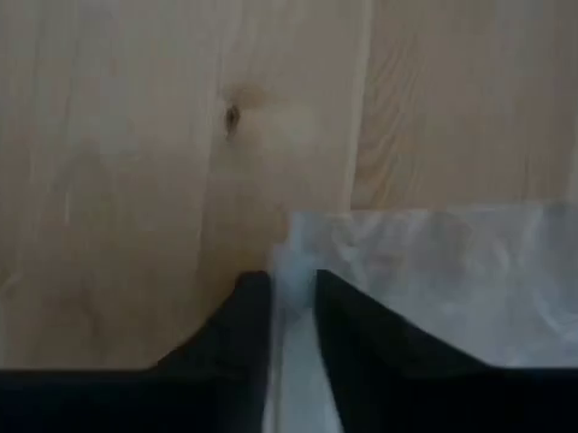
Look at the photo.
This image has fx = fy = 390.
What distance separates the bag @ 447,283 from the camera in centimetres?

12.1 cm

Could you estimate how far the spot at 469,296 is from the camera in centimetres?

12.4 cm

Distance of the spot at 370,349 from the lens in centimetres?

6.7 cm

